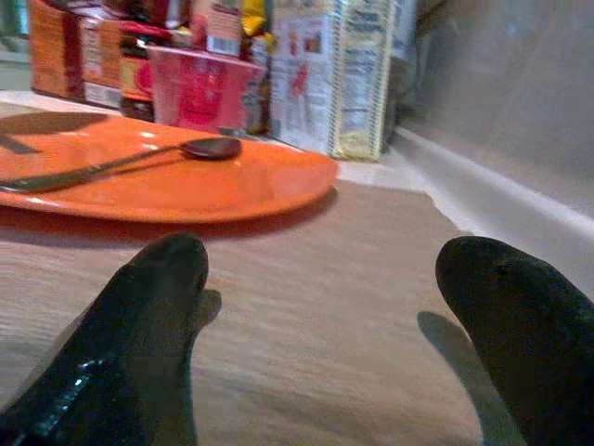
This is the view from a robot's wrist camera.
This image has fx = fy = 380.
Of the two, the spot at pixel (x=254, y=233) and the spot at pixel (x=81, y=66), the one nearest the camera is the spot at pixel (x=254, y=233).
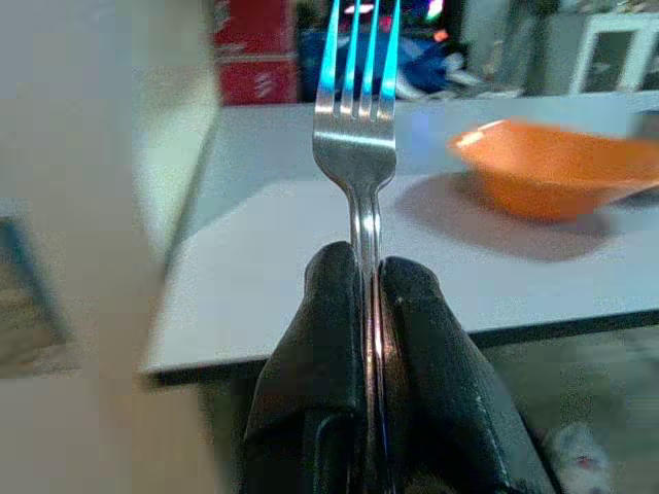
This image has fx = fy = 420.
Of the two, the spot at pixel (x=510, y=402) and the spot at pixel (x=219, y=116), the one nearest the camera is the spot at pixel (x=510, y=402).
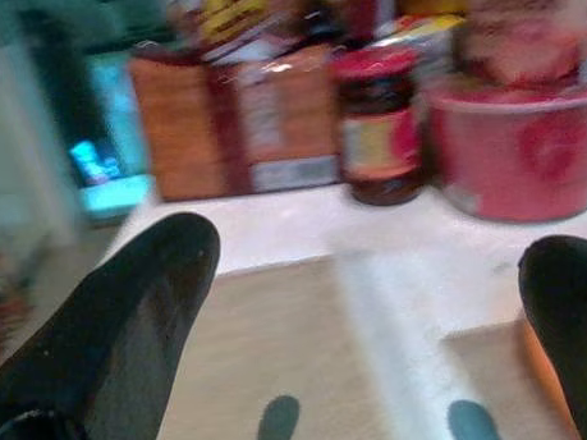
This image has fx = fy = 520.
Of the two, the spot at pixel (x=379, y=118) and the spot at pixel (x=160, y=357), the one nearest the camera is the spot at pixel (x=160, y=357).
